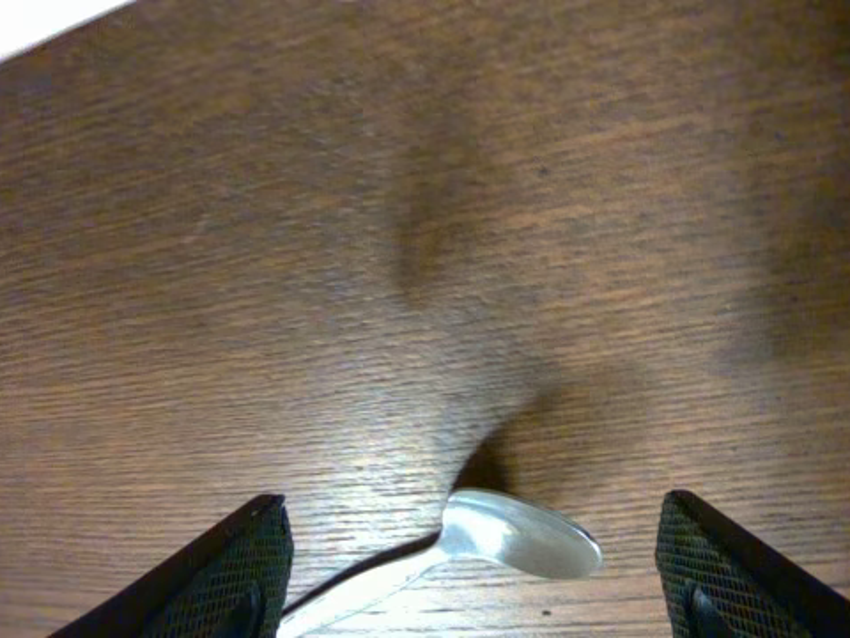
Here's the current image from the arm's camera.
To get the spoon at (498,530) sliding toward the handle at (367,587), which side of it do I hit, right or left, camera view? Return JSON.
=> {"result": "right"}
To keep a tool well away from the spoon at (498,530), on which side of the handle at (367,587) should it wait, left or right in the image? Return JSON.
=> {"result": "left"}
